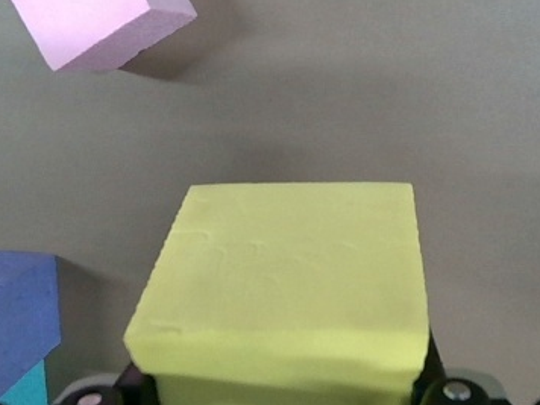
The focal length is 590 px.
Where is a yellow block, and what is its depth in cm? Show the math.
Location: (278, 326)
Edge pixels: (126, 332), (428, 332)
Span in pixels = 428 - 126 = 302 px
True span ~ 6.1 cm
Distance from the camera = focal length * true span / span in pixels = 590 * 6.1 / 302 = 11.9 cm
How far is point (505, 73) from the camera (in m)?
0.306
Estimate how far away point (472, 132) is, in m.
0.312
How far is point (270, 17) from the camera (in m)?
0.320
